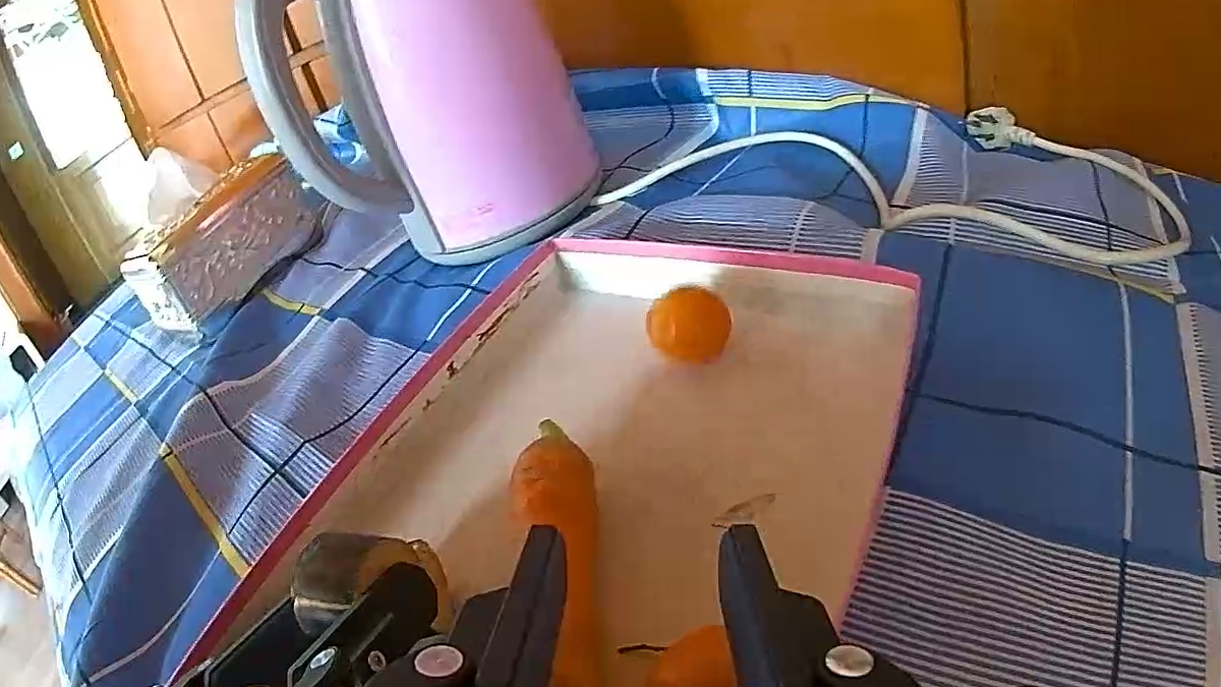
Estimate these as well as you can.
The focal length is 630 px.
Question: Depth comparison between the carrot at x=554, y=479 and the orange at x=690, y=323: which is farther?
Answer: The orange is deeper.

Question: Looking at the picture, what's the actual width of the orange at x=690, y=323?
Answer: Best guess: 1.4 in.

